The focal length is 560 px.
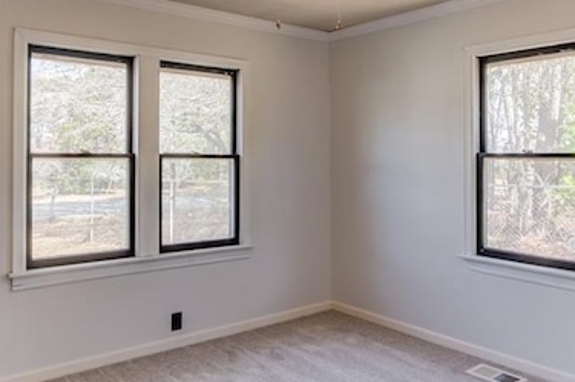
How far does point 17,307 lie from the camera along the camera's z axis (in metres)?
3.41

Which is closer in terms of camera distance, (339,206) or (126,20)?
(126,20)

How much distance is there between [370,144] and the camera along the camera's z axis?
15.4 ft

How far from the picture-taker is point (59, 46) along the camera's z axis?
346cm

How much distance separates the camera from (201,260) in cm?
425

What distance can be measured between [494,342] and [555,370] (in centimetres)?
43

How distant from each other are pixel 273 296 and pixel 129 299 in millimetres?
1302

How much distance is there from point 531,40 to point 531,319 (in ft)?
5.91

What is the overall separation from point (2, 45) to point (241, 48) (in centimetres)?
180

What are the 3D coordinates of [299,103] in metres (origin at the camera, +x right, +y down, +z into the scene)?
(0.10, -0.77, 4.83)

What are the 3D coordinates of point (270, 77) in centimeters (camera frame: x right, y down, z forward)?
(-14, -96, 460)

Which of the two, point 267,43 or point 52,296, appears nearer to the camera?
point 52,296

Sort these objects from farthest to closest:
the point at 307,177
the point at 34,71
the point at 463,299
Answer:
the point at 307,177, the point at 463,299, the point at 34,71

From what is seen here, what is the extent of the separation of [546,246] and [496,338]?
0.74 meters

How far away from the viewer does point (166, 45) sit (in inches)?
155

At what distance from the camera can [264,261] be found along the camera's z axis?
4654 mm

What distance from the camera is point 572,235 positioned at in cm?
352

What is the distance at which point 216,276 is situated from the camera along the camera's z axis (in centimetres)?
435

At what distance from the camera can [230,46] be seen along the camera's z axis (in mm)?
4325

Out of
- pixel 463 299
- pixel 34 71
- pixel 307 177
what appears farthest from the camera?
pixel 307 177

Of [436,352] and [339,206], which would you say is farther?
[339,206]

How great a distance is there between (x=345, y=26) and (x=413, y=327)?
2533 millimetres

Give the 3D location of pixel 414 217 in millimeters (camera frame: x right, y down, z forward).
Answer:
(987, 195, 4398)
